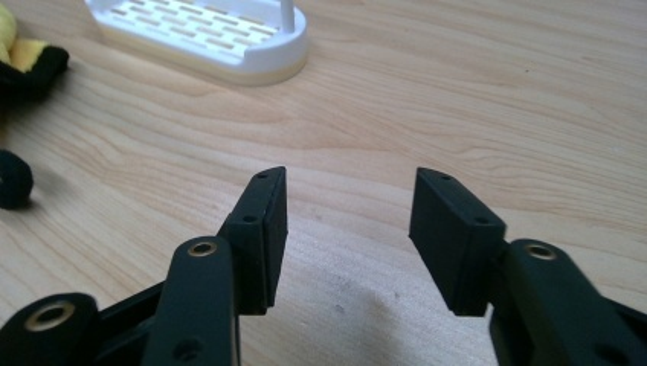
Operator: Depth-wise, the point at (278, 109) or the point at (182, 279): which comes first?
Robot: point at (182, 279)
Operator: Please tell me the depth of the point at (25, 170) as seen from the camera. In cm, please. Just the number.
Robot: 14
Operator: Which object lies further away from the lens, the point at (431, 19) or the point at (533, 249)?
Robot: point at (431, 19)
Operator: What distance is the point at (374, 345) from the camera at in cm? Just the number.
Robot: 12
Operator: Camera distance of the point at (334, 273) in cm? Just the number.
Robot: 13
